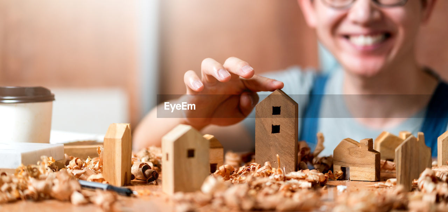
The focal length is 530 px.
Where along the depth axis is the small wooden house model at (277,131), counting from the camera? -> 65.3 cm
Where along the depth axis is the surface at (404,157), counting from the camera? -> 58.1 cm
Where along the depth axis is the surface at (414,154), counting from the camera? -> 58.8 cm
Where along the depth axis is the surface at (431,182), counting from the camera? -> 57.7 cm
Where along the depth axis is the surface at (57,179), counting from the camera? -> 57.3 cm
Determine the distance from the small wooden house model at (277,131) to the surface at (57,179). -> 26.1 cm
